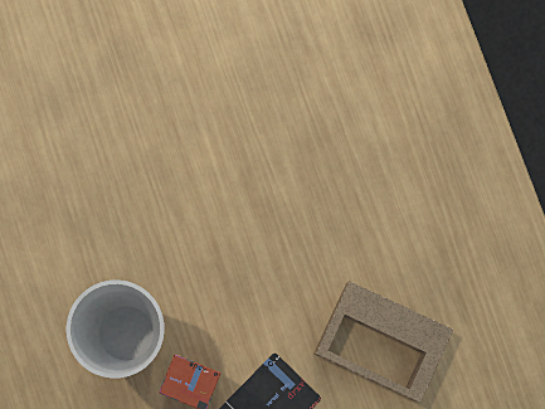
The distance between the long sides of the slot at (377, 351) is 1.3 inches.
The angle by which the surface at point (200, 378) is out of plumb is 90°.
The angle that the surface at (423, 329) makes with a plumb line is 90°.
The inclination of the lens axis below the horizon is 79°.
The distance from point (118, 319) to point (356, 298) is 7.6 inches.
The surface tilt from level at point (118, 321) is 0°.
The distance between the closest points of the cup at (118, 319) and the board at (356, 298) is 4.9 inches.
